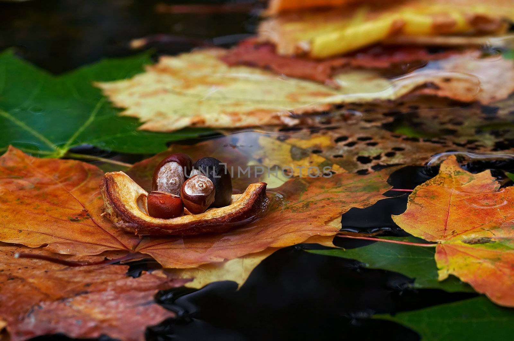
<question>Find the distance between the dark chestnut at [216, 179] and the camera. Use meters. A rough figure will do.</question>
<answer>Roughly 0.21 meters.</answer>
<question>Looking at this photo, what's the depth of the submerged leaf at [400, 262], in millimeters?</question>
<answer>Its depth is about 199 millimeters.</answer>
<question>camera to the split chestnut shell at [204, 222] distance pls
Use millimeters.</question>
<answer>I'd estimate 205 millimeters.</answer>
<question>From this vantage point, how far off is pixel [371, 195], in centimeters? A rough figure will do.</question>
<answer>Estimated at 23 centimeters.</answer>
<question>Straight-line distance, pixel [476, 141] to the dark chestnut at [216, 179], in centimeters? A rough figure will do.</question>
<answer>It's about 13 centimeters.</answer>
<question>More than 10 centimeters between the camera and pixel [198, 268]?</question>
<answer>Yes</answer>
